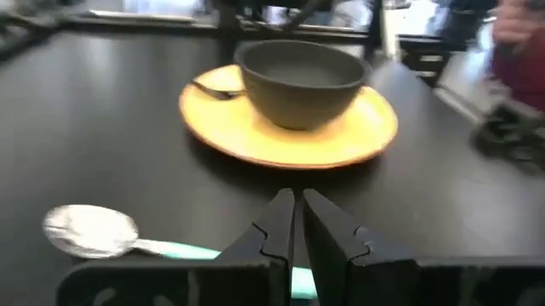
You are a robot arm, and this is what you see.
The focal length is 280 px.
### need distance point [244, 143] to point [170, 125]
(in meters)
About 0.10 meters apart.

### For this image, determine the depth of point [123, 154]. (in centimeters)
Looks like 29 centimeters.

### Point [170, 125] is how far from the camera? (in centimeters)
Around 34 centimeters.

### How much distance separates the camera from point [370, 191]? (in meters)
Somewhere near 0.27 meters.

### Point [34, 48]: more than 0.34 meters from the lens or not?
yes

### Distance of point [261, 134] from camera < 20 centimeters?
no

